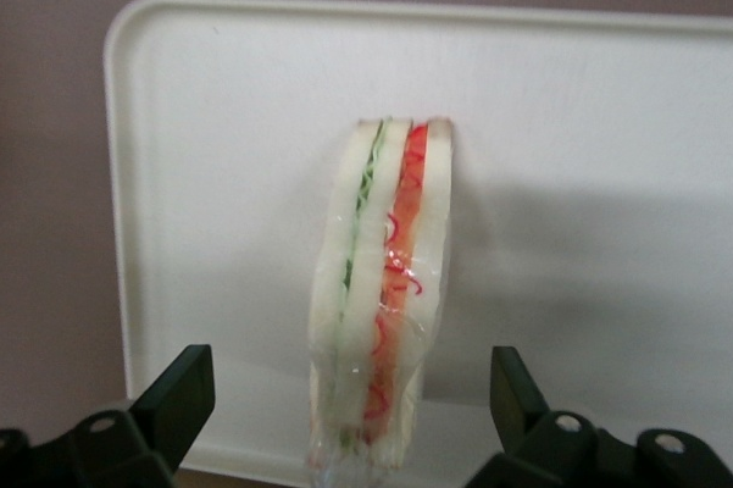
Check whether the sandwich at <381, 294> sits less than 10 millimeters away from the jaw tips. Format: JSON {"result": false}
